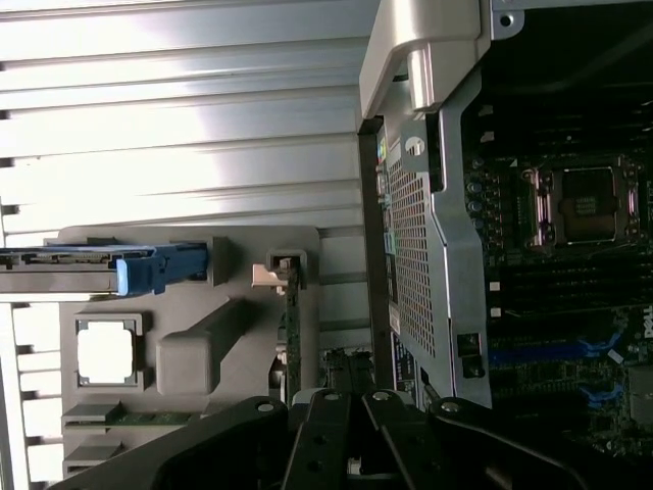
Input: depth of the blue caddy at 153,271
Answer in inches.
Output: 7.7
Input: What's the length of the vector from the motherboard at 571,204 to the case wall at 439,204? Answer in inches.
Output: 7.7
Input: Say which is more distant from the camera: the motherboard at 571,204 or the case wall at 439,204.
Output: motherboard
Input: Please compute the straight-line distance between the spot at pixel 306,381 and the blue caddy at 153,271. Answer in inches.
Output: 7.3
Input: Which of these is closer to the viewer: the spot at pixel 286,353 or the spot at pixel 47,381?
Output: spot at pixel 286,353
Input: Is the spot at pixel 349,113 at less than 9 inches from the camera?
Output: No
Input: Depth reading at the spot at pixel 314,107? Answer in inches.
Output: 13.3
Input: In this image, is the spot at pixel 521,179 over 6 inches away from the camera?
Output: Yes
